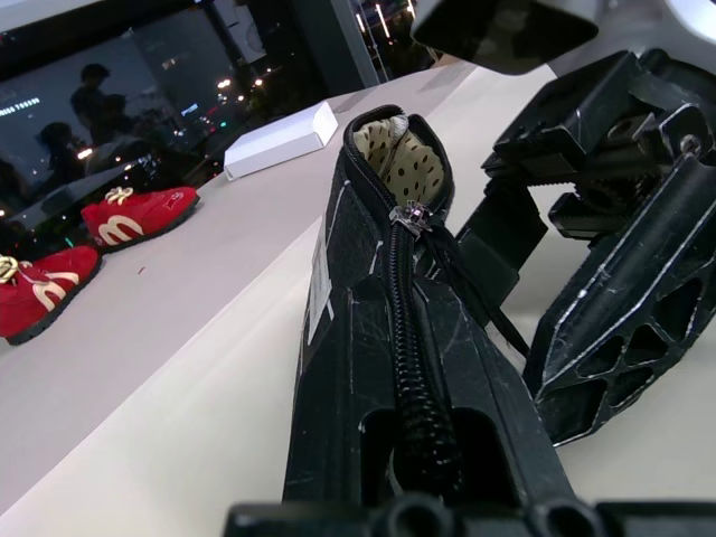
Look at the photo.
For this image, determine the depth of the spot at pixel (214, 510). ~18.8 centimetres
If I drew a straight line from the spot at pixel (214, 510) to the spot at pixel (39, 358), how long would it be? ~34.4 centimetres
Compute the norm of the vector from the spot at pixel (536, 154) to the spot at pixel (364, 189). ~5.3 centimetres
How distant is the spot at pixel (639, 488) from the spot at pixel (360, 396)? ~11.7 centimetres
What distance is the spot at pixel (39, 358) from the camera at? ~42.6 centimetres
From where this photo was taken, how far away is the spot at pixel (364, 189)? ~12.6 centimetres
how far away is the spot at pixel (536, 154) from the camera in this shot ~13.1 centimetres
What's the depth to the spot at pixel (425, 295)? ~7.9 centimetres
